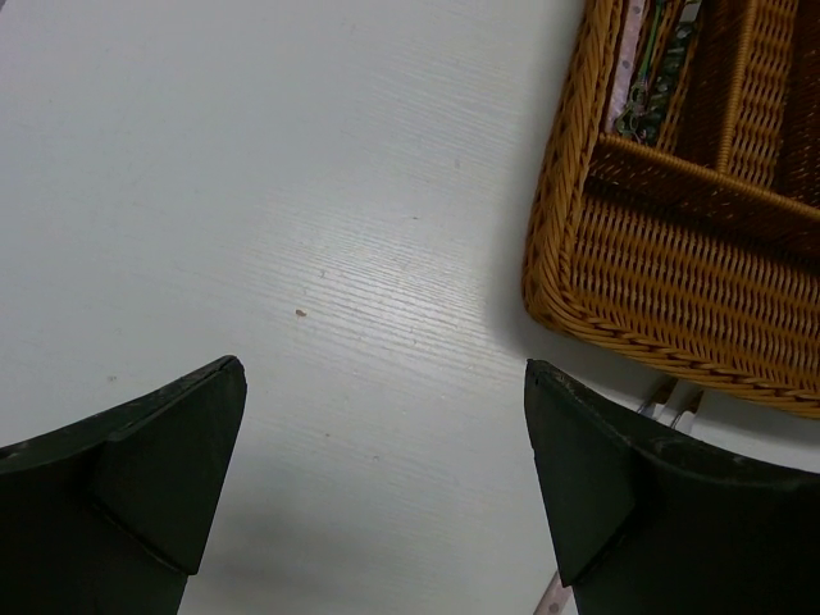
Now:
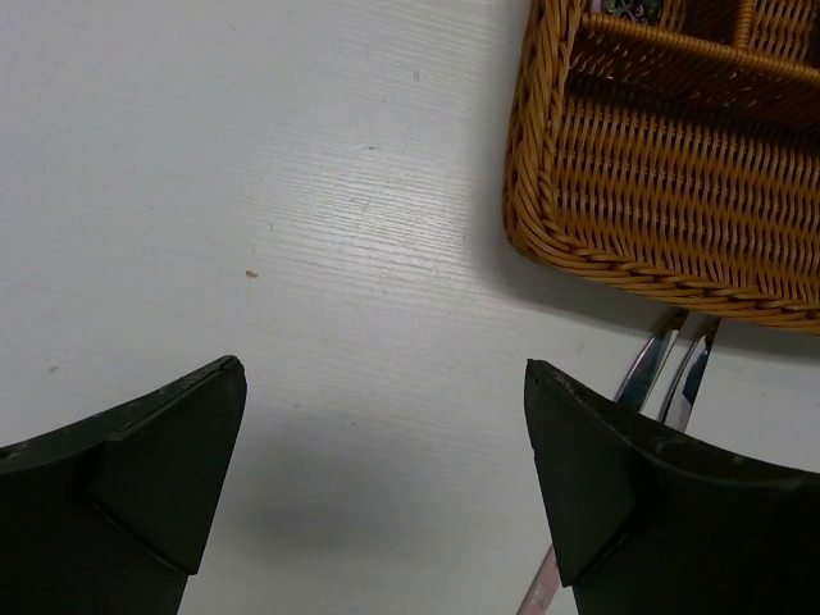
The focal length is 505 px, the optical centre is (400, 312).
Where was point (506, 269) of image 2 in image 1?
[521, 332]
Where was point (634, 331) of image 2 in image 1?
[628, 397]
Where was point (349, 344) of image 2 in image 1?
[379, 383]
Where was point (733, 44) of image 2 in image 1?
[716, 168]
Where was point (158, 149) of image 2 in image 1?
[234, 198]
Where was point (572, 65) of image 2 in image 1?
[588, 170]
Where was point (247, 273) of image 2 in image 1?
[297, 312]
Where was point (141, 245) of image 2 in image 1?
[208, 277]
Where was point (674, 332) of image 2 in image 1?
[660, 405]
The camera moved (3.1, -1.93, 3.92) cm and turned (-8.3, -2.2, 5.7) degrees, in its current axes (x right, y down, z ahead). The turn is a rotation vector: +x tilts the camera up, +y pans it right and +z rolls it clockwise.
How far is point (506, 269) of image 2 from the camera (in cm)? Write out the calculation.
Match in image 1: (521, 332)
Lens distortion: small
Corrected for the turn = (521, 332) rotated by (8.3, 2.2, -5.7) degrees = (540, 245)
Shift in x = 540 − 506 = 34 px
Pixels from centre = 540 − 400 = 140 px
Depth = (focal length × move right − pixels from centre × move ahead) / shift = (505 × 3.1 − 140 × 3.92) / 34 = (1565.5 − 548.8) / 34 = 1016.7 / 34 = 29.9 cm
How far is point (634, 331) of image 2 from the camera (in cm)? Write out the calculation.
Match in image 1: (628, 397)
Lens distortion: small
Corrected for the turn = (628, 397) rotated by (8.3, 2.2, -5.7) degrees = (653, 300)
Shift in y = 300 − 331 = -31 px
Pixels from centre = 300 − 312 = -12 px
Depth = (focal length × move down − pixels from centre × move ahead) / shift = (505 × (-1.93) − (-12) × 3.92) / (-31) = (-974.65 − (-47.04)) / (-31) = -927.61 / (-31) = 29.9 cm
